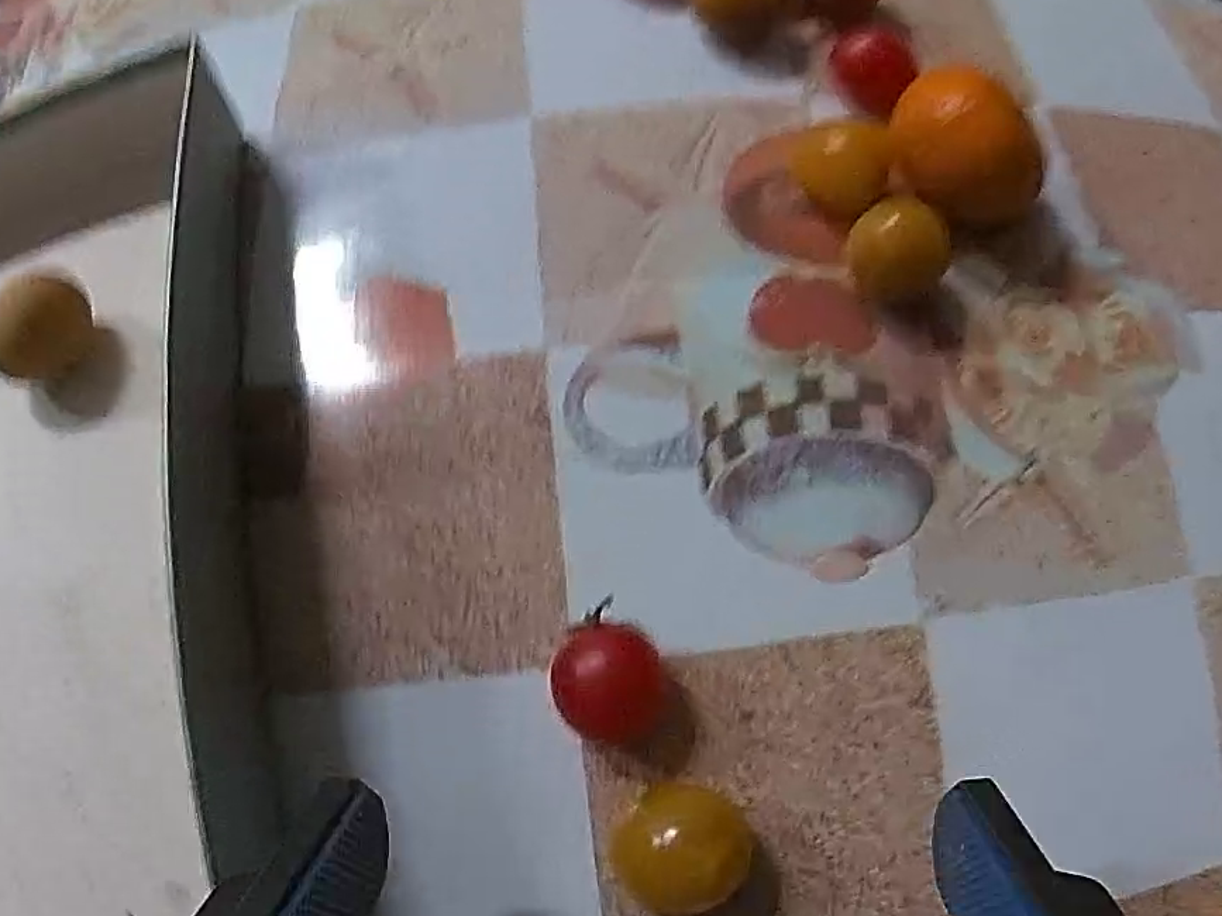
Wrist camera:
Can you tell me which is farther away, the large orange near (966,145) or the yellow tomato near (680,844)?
large orange
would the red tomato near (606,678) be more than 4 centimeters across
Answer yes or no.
no
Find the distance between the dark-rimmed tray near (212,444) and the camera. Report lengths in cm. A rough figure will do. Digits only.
15
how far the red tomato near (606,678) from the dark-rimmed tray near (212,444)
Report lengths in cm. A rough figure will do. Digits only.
9
